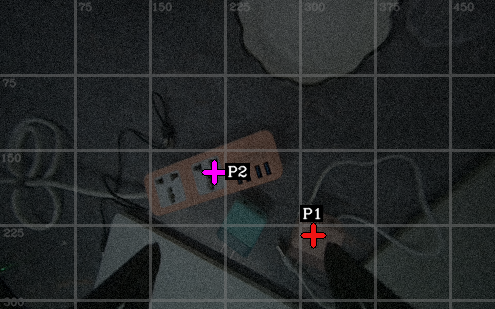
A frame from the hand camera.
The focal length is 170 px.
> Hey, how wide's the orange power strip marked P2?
The true width of the orange power strip marked P2 is 4.8 cm.
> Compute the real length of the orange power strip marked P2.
The overall length of the orange power strip marked P2 works out to 15.7 cm.
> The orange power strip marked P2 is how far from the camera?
The range from the camera to the orange power strip marked P2 is 18.8 cm.
